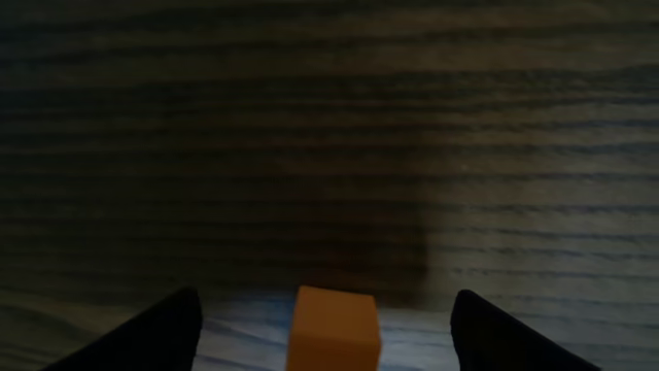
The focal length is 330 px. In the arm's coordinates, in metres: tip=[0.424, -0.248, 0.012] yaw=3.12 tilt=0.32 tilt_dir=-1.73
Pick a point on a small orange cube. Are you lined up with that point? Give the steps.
Small orange cube: pixel (335, 329)
Where the gripper would land: (323, 310)
Error right in the image ≈ 0.003 m
Error up in the image ≈ -0.003 m
Image right, in the arm's axes = (cos(yaw), sin(yaw)) = (cos(3.12), sin(3.12)) = (-1.000, 0.022)
Image up, in the arm's axes = (-sin(yaw), cos(yaw)) = (-0.022, -1.000)
Move = error right × image right + error up × image up = 0.003 × (-1.000, 0.022) + (-0.003) × (-0.022, -1.000) = (-0.003, 0.003) m
Target = tip + move = (0.424, -0.248) + (-0.003, 0.003) = (0.421, -0.245) m
Distance to move = √((-0.003)² + 0.003²) = 0.004 m
Lined up (within 0.02 m)? 0.004 < 0.02, so yes
